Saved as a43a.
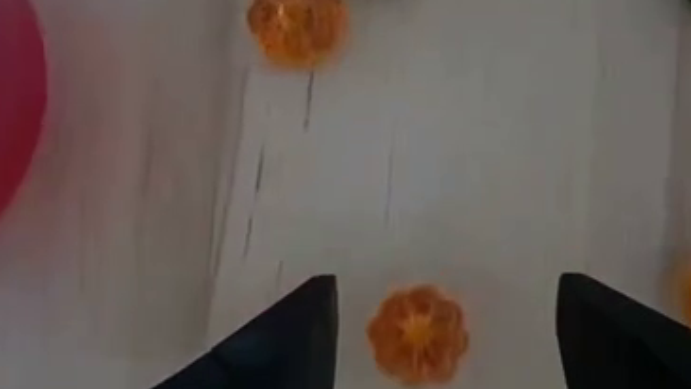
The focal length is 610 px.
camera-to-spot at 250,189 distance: 6 inches
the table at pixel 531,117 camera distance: 6 inches
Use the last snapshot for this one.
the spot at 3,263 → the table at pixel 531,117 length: 5 inches
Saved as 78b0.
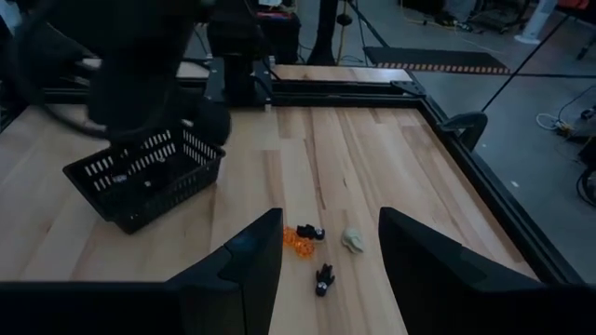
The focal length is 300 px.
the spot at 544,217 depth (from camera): 64 inches
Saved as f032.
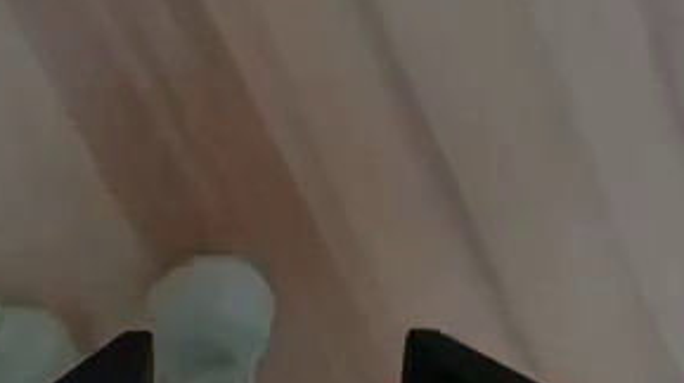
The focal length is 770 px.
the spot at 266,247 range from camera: 5 inches
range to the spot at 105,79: 5 inches
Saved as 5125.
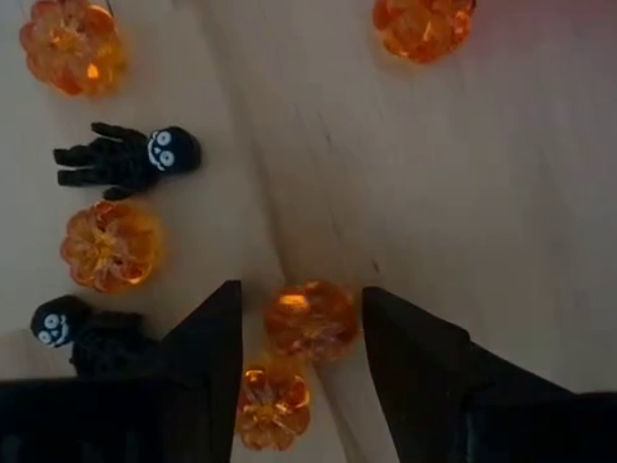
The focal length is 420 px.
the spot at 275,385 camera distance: 4 inches
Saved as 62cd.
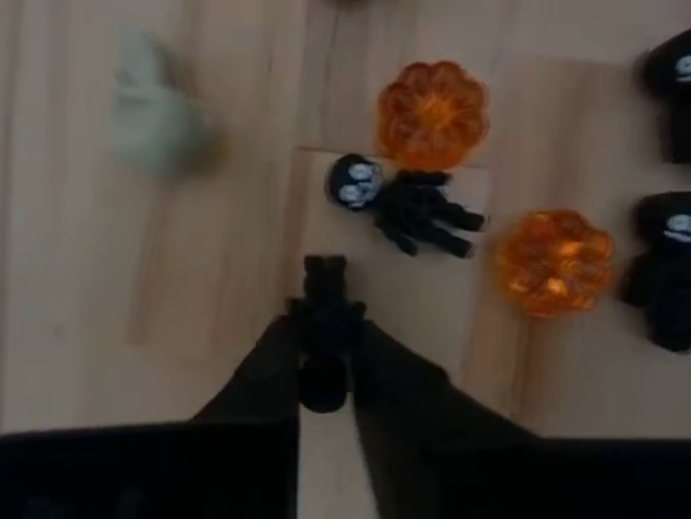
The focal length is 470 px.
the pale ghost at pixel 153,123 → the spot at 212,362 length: 2 inches
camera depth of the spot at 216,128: 4 inches
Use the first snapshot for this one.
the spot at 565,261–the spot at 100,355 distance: 5 inches
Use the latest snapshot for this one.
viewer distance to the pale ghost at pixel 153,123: 4 inches
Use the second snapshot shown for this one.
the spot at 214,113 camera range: 12 inches
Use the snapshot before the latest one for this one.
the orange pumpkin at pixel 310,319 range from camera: 4 inches
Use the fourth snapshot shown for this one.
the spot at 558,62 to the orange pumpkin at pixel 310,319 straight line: 4 inches
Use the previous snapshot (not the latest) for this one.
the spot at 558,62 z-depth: 4 inches
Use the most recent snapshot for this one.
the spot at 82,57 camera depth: 4 inches
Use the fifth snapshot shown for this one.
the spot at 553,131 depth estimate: 4 inches
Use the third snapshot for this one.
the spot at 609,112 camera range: 6 inches
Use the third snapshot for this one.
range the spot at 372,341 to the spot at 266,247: 1 inch
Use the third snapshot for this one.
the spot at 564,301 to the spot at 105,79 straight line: 4 inches
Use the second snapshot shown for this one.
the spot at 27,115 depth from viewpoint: 20 inches
